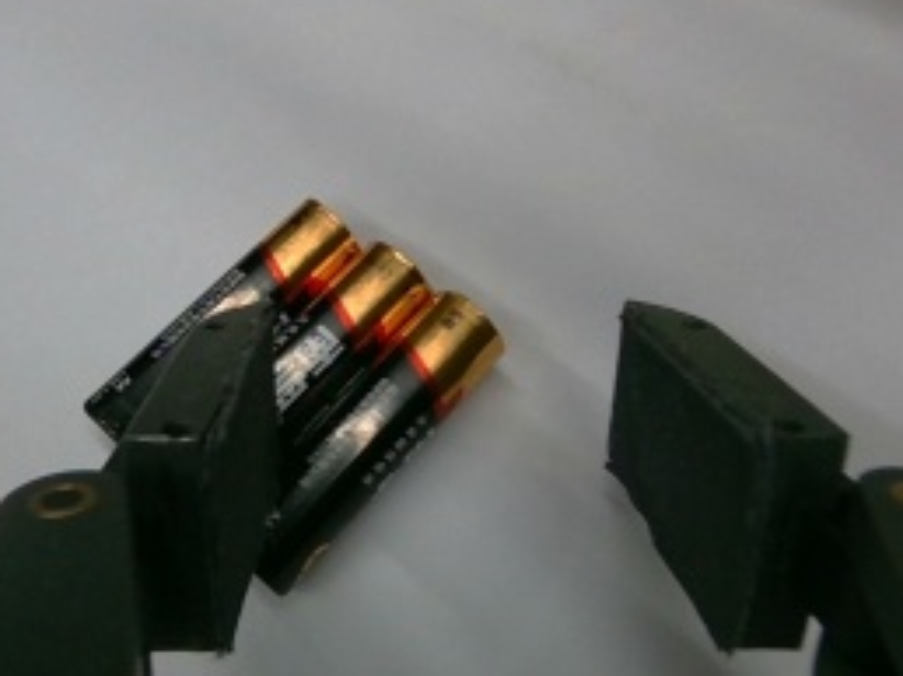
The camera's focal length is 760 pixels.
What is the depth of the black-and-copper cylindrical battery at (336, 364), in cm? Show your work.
Physical size ≈ 1.2 cm
Opposite edges: (298, 335), (359, 381)
Size in pixels = sqrt((359 - 298)^2 + (381 - 335)^2) = 76 px
Depth = focal length * physical size / size in pixels = 760 * 1.2 / 76 = 12.0 cm
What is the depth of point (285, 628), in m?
0.106
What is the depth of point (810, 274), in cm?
12.3
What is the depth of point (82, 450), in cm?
12.2
